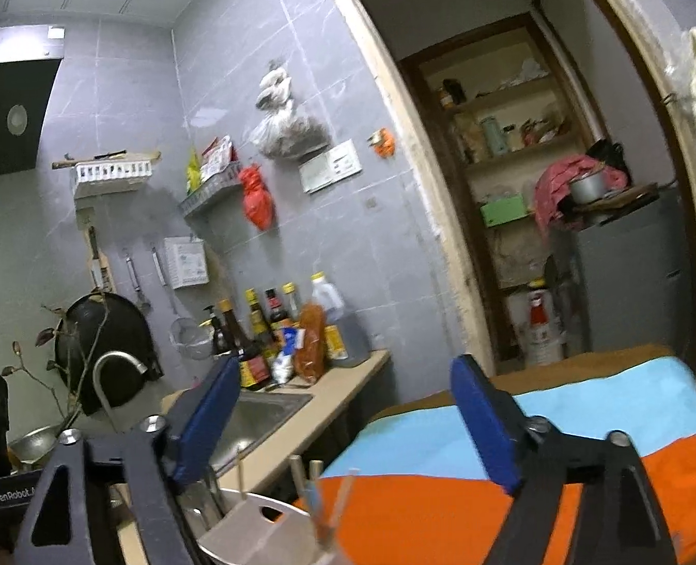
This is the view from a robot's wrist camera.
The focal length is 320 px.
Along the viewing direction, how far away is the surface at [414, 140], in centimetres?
Approximately 68.1 cm.

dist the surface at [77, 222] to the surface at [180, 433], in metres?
The distance is about 0.954 m.

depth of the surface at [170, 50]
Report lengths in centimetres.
The surface at [170, 50] sits about 96.8 cm away.

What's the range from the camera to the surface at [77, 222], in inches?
About 25.6 in from the camera.

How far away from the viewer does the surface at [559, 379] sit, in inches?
The surface at [559, 379] sits about 14.7 in away.

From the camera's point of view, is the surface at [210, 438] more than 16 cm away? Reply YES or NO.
NO

